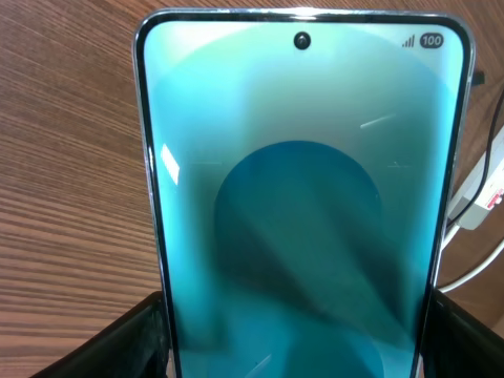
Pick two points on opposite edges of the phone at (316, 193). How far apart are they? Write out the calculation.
Actual size: about 7.0 cm
Opposite edges: (150, 193), (448, 193)
Size in pixels = 448 - 150 = 298 px
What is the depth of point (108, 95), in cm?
20.1
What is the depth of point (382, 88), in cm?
7.1
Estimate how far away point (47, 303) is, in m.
0.249
